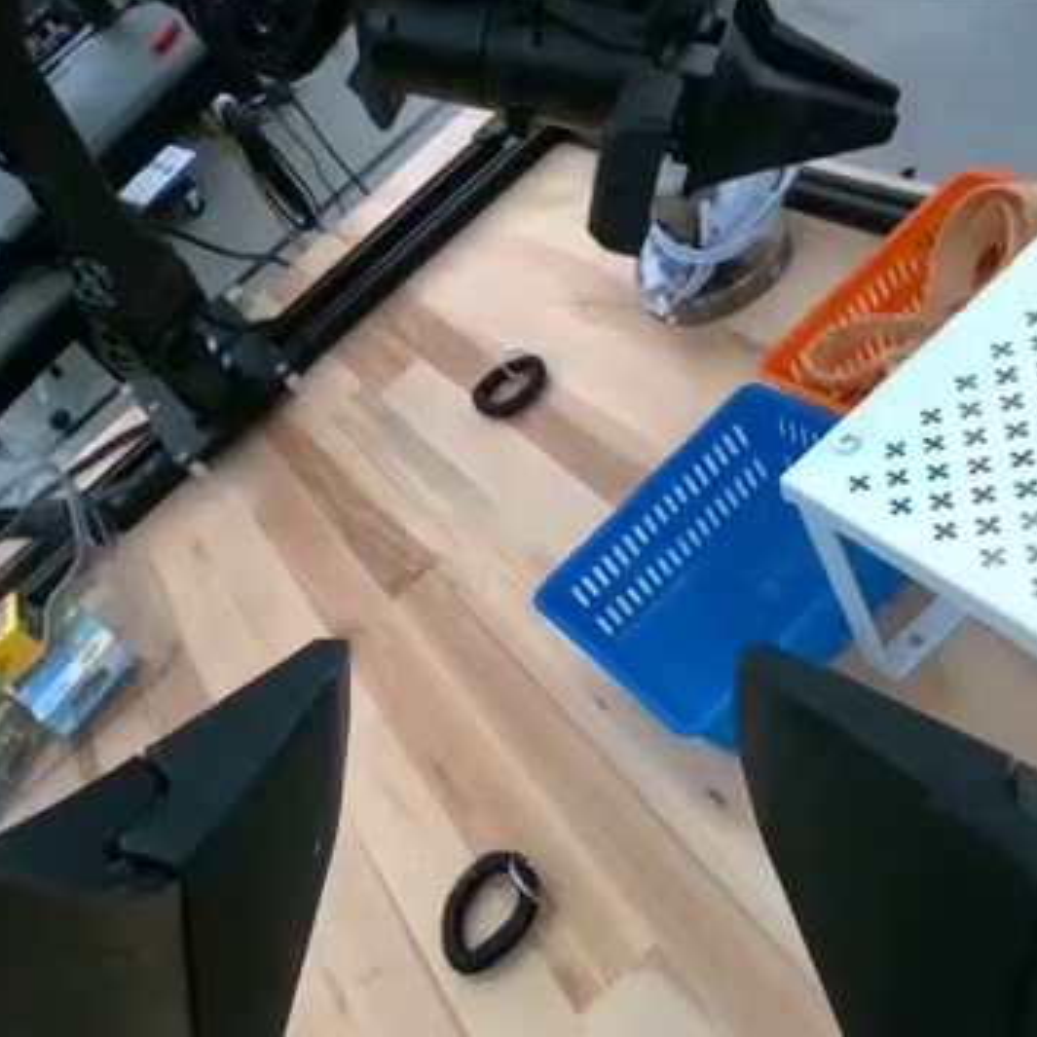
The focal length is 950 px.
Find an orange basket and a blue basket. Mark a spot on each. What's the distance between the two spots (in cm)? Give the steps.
Orange basket: pixel (883, 287), depth ≈ 47.6 cm
Blue basket: pixel (696, 582), depth ≈ 47.6 cm
Gap in the image plane ≈ 17.6 cm
Depth gap = 47.6 − 47.6 = 0.0 cm
Straight-line distance = √(gap in the image plane² + depth gap²) = √(17.6² + 0.0²) = 17.6 cm
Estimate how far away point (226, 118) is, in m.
1.587
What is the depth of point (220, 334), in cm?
78.2
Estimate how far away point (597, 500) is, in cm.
54.6
